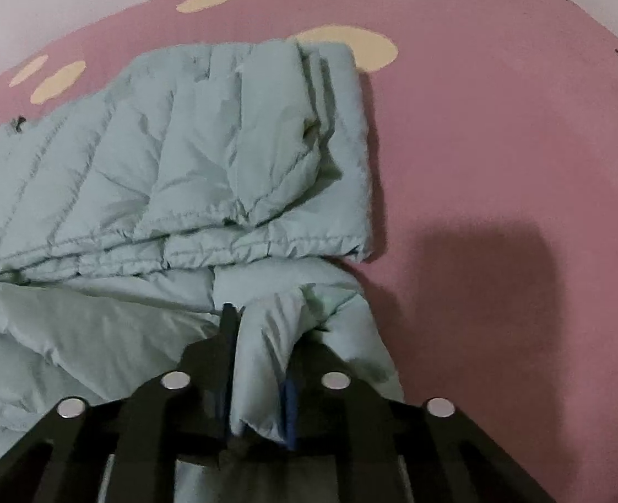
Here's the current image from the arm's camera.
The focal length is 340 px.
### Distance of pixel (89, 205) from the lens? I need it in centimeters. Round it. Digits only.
16

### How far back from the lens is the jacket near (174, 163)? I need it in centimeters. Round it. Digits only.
17

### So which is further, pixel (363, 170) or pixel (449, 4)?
pixel (449, 4)

